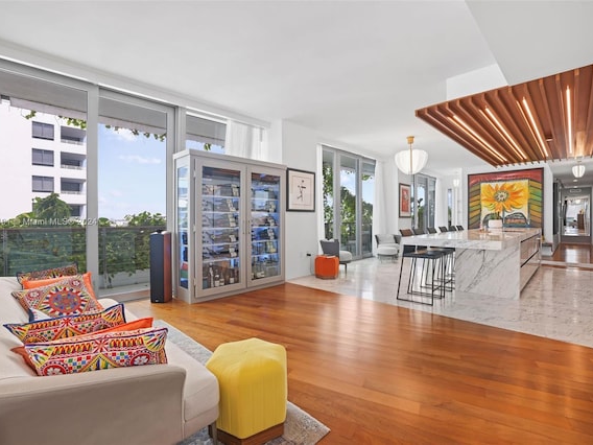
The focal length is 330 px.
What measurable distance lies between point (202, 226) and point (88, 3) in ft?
8.80

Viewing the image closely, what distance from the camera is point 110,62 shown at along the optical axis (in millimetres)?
3772

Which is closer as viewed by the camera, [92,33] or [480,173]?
[92,33]

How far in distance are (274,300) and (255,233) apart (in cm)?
130

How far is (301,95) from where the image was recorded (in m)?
4.80

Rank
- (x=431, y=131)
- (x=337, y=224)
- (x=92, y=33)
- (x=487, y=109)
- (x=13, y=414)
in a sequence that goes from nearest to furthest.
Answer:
(x=13, y=414), (x=92, y=33), (x=487, y=109), (x=431, y=131), (x=337, y=224)

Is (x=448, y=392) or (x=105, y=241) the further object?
(x=105, y=241)

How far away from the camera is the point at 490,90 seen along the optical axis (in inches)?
144

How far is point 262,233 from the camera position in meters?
5.60

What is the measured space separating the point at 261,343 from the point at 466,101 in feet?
11.7

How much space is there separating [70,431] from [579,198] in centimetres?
2337

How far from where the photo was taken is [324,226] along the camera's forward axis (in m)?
7.41

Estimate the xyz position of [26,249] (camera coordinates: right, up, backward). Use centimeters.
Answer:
(-303, -30, -369)

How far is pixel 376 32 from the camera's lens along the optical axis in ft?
10.2

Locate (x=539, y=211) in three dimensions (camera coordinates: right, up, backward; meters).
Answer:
(6.25, 0.28, -8.44)

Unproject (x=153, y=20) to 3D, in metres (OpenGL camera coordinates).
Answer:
(-1.29, 1.82, -2.97)

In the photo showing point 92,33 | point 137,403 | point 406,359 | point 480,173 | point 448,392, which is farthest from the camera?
point 480,173

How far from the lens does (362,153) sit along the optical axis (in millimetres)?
8557

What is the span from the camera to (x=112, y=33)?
3.19 m

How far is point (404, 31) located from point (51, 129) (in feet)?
13.2

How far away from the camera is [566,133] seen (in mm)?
4882

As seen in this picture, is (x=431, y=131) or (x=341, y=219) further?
(x=341, y=219)

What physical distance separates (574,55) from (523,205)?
23.0ft
